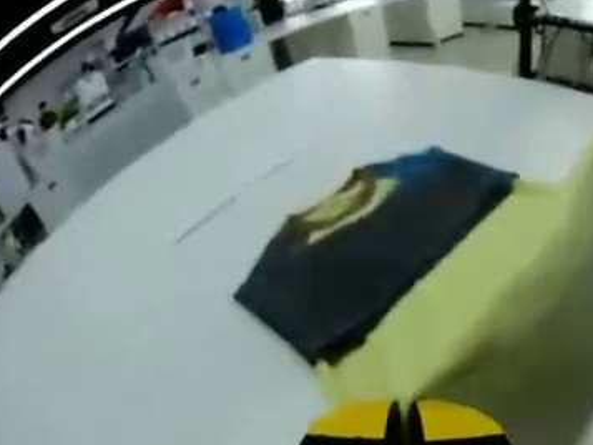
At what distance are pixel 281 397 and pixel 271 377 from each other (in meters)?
0.024

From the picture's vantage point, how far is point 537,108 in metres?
0.493

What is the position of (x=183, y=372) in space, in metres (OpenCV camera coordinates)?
(-0.130, 0.152, 0.341)

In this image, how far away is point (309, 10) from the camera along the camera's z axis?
3743mm

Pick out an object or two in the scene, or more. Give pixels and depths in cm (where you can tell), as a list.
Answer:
- garment (371,251): 36.5 cm
- white table (105,359)

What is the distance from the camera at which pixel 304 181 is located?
0.533m

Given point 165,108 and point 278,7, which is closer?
point 165,108

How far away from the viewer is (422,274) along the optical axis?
314mm

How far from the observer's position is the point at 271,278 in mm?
386

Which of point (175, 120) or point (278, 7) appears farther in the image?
point (278, 7)

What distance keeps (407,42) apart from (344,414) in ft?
15.104

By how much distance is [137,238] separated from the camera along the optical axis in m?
0.614

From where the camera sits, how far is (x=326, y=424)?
9.0 centimetres

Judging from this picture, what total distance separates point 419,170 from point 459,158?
0.188 ft

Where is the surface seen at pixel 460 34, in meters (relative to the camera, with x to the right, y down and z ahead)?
(1.928, -2.522, 3.763)

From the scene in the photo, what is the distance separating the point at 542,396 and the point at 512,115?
477 mm

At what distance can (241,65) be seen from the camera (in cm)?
233.0

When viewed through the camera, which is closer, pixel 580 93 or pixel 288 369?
pixel 288 369
